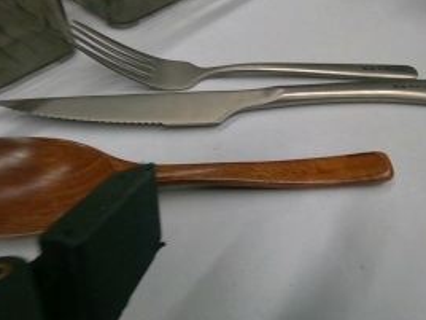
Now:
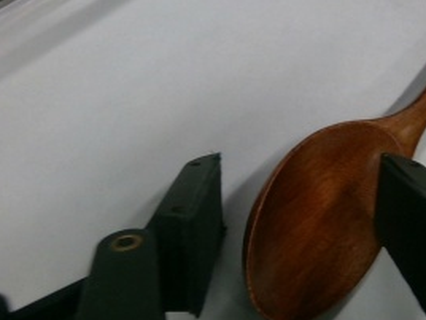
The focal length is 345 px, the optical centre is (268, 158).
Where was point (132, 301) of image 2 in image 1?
on the gripper
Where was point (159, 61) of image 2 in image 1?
out of view
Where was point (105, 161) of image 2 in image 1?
out of view
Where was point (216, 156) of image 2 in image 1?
on the gripper
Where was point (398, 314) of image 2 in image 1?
out of view
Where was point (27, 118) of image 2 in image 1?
out of view
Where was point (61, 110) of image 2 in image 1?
out of view
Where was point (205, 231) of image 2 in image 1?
on the gripper
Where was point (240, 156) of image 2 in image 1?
out of view
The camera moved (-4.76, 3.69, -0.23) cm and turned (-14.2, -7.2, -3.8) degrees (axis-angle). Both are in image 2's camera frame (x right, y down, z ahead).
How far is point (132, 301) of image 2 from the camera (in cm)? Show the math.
Match in image 1: it moves with the camera, so can't triangulate
Depth by eye ≈ 5.1 cm
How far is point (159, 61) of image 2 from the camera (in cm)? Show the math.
Match in image 1: out of view, so can't triangulate
Depth by eye ≈ 13.2 cm
